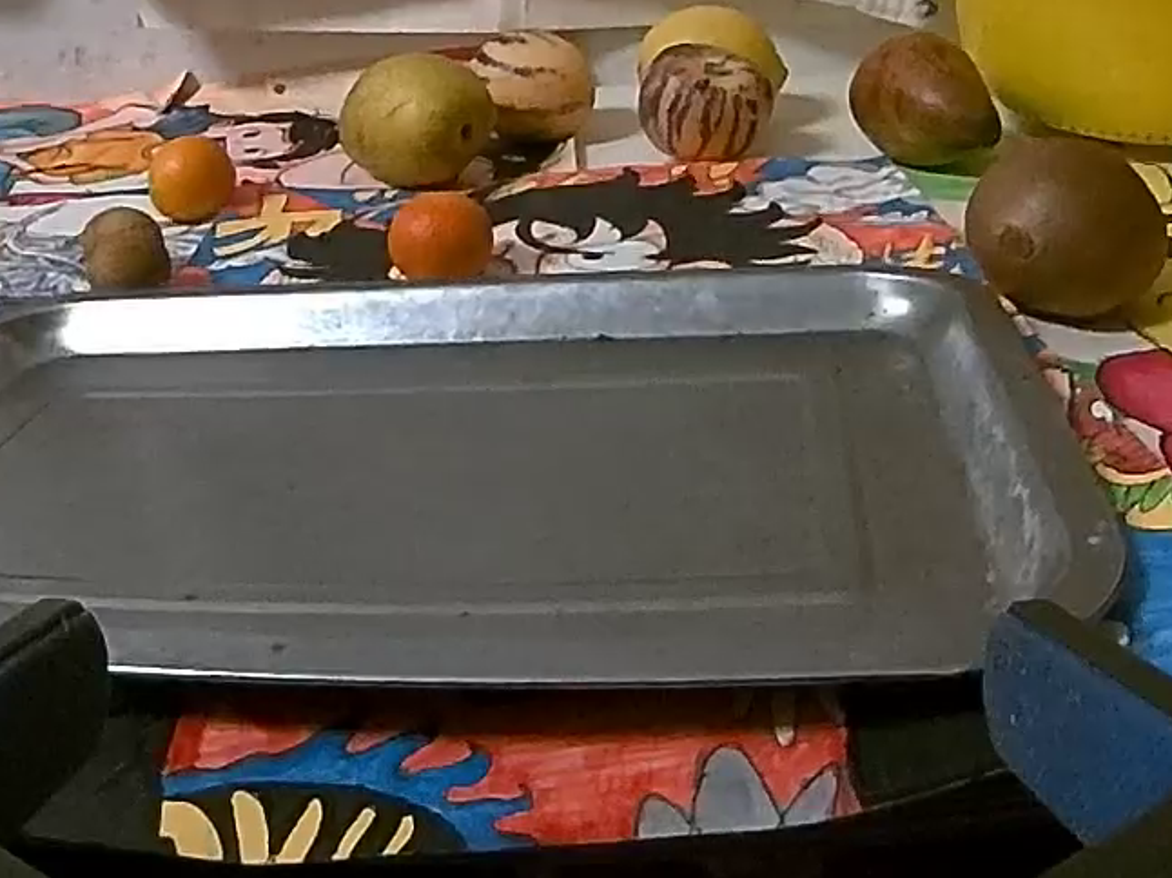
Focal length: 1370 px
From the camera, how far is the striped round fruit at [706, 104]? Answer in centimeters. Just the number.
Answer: 53.0
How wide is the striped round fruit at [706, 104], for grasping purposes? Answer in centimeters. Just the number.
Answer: 5.2
